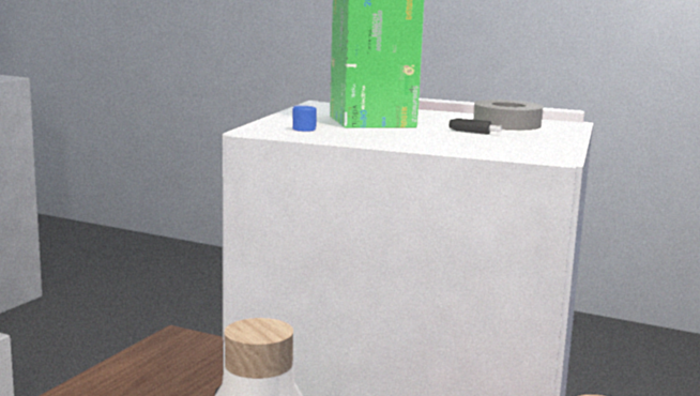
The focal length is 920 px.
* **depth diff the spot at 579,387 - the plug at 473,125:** 184.3 cm
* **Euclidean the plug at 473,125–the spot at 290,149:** 16.8 cm
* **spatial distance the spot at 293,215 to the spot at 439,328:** 15.0 cm
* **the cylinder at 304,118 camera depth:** 78.4 cm
